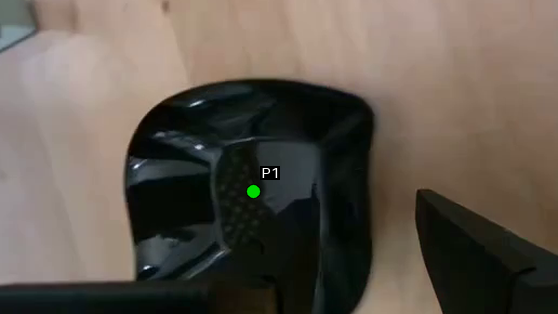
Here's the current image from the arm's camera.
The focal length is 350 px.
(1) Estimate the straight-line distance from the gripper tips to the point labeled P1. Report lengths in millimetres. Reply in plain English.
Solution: Right now, the point labeled P1 is 36 millimeters from the gripper tips.
